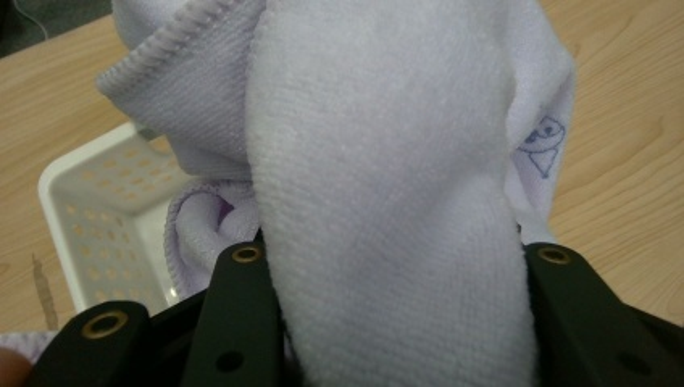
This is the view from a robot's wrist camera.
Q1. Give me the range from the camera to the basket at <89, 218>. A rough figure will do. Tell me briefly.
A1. Measured from the camera, the basket at <89, 218> is 24 centimeters away.

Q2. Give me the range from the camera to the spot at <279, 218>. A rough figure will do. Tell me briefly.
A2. Measured from the camera, the spot at <279, 218> is 6 centimeters away.

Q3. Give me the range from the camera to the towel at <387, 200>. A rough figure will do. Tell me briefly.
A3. Measured from the camera, the towel at <387, 200> is 7 centimeters away.

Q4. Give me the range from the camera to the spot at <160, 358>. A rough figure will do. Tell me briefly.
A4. Measured from the camera, the spot at <160, 358> is 7 centimeters away.

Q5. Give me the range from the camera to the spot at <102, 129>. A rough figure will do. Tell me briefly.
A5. Measured from the camera, the spot at <102, 129> is 31 centimeters away.

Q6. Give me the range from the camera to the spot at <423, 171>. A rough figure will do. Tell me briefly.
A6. Measured from the camera, the spot at <423, 171> is 7 centimeters away.

